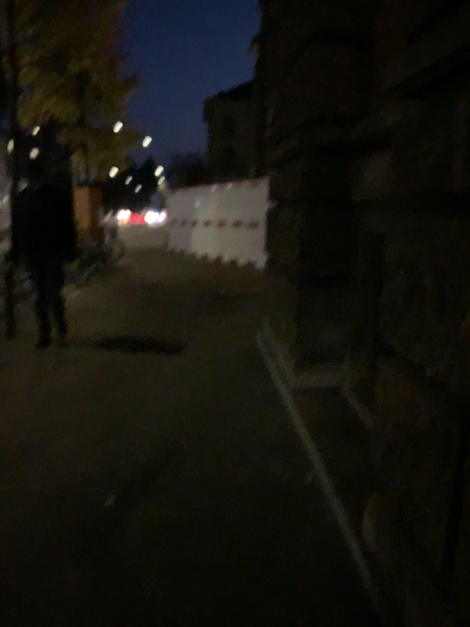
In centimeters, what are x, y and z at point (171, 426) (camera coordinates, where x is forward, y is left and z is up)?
(336, 40, -76)

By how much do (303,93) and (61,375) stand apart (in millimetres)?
2945

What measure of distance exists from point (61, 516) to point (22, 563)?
31 cm

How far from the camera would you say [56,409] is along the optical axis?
12.1 ft

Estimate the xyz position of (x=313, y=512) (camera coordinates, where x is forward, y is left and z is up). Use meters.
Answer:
(2.38, -0.36, -0.93)

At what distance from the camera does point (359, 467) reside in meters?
2.61

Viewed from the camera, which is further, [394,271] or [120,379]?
[120,379]

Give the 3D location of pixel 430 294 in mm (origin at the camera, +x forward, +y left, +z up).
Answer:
(1457, -546, 35)

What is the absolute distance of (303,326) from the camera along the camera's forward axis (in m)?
3.71

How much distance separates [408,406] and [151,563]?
1.17 metres

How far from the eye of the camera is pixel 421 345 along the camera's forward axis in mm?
1522

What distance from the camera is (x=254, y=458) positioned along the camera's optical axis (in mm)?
2910

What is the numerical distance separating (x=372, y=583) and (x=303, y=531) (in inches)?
16.1

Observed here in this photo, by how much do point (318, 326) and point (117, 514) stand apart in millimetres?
1906

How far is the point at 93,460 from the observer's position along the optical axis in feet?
9.52

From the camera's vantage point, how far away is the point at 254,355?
4.88m

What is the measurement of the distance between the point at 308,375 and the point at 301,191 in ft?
4.33

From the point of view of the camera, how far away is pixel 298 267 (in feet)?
12.0

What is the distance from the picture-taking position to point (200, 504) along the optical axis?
245 centimetres
